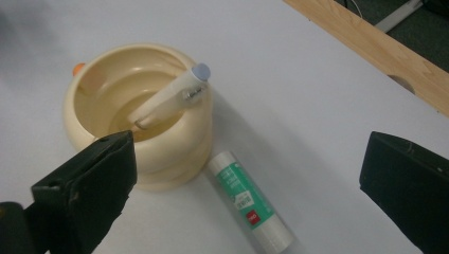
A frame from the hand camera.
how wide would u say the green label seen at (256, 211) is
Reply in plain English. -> About 24 mm across.
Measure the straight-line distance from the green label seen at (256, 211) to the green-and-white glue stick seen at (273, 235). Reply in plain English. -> Best guess: 23 mm.
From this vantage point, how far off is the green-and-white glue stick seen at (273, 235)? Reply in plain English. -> I'd say 186 mm.
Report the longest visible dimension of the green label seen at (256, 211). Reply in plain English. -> around 56 mm
